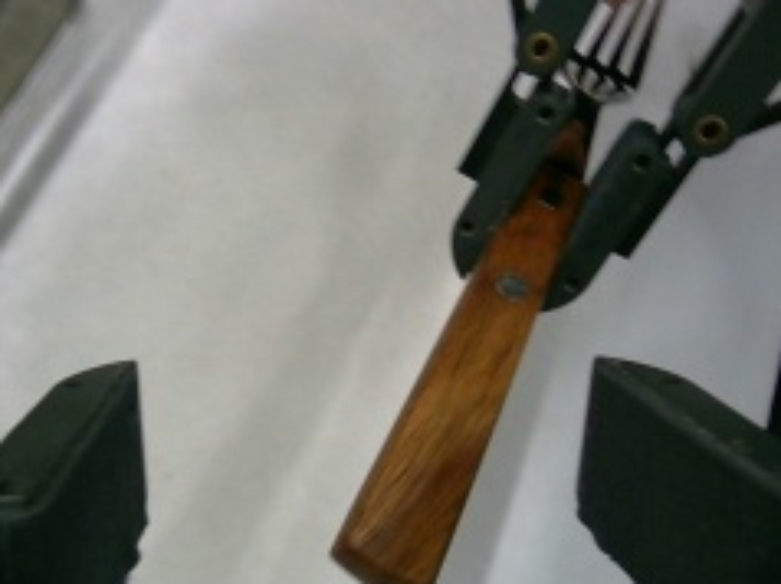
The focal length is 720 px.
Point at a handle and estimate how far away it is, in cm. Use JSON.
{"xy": [408, 510], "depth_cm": 11.0}
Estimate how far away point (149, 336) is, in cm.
19.8
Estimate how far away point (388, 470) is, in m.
0.113
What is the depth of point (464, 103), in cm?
23.0
